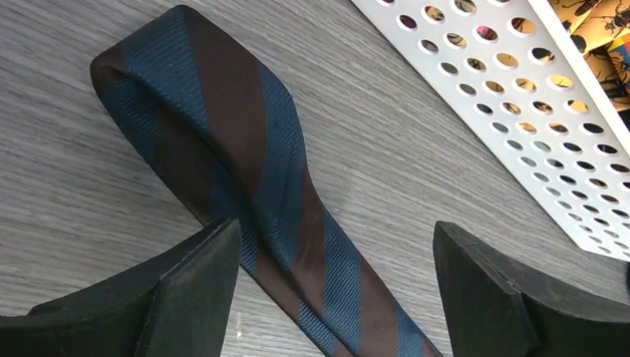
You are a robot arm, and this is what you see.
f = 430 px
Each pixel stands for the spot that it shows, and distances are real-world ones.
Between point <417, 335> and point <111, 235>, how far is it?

152 millimetres.

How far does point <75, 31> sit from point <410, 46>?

130 millimetres.

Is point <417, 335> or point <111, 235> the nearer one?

Point <111, 235>.

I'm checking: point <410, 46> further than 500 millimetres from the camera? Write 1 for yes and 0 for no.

0

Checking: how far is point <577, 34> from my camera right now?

184 millimetres.

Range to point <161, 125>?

150 millimetres.

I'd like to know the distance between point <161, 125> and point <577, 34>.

178 millimetres.

